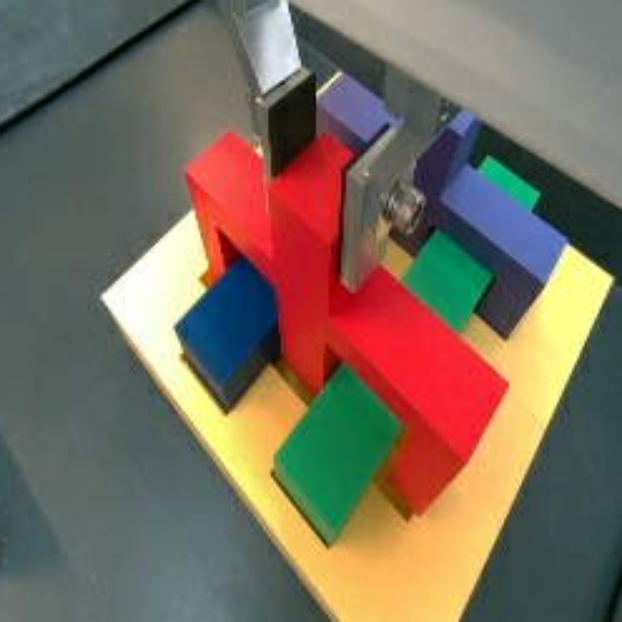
Input: I need the actual distance from the green bar located at <339, 452> to the blue bar located at <237, 319>, not the on-screen one. Roughly is fine.
Output: It comes to 7 cm.
Input: Please tell me the depth of the green bar located at <339, 452> as seen from the camera. Roughly is fine.
Output: The depth is 18 cm.
Input: Measured from the camera, is the blue bar located at <237, 319> farther than the spot at <537, 575>? Answer yes or no.
Output: no
Input: Please identify which of the spot at <226, 517> and the spot at <176, 166> is nearest the camera.
Output: The spot at <226, 517> is in front.
